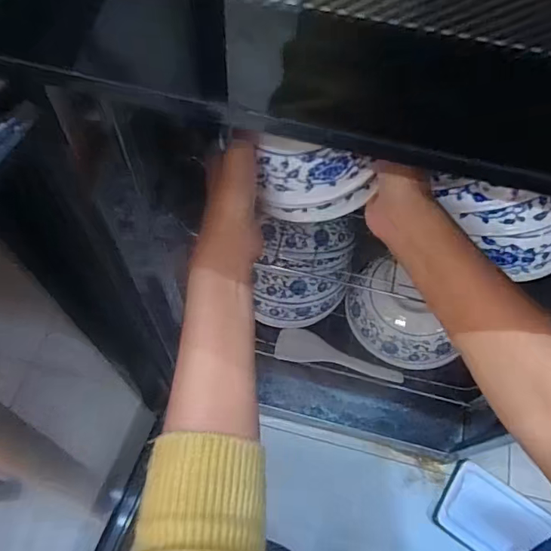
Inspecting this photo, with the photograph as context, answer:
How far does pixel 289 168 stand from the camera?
37.9cm

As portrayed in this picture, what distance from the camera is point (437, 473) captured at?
2.441 feet

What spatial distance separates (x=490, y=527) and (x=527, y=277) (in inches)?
16.88

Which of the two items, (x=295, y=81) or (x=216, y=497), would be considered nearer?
(x=216, y=497)

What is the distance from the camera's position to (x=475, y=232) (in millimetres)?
434

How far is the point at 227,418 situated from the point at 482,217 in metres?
0.285

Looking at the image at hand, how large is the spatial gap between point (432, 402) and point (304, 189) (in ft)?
1.519

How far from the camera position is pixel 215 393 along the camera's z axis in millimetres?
313

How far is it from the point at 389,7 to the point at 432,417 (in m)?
0.592

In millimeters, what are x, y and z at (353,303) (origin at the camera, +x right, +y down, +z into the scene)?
(112, 39, 678)

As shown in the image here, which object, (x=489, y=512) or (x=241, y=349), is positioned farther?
(x=489, y=512)

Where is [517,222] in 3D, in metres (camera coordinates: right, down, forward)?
(0.213, -0.047, 0.418)

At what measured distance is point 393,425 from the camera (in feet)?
2.375

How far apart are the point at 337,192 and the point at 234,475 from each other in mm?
234

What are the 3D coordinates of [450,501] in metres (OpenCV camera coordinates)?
(0.261, 0.337, 0.707)

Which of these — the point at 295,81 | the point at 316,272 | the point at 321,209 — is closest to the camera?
the point at 295,81

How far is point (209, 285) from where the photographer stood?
1.072 feet

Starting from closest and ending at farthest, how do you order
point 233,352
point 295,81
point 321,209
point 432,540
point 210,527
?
point 210,527 → point 233,352 → point 295,81 → point 321,209 → point 432,540

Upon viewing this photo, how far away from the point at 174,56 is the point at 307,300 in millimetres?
413

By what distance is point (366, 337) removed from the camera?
0.671 meters

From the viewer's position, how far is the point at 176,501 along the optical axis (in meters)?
0.280

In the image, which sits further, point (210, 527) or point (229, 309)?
point (229, 309)

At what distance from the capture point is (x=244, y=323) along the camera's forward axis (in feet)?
1.114
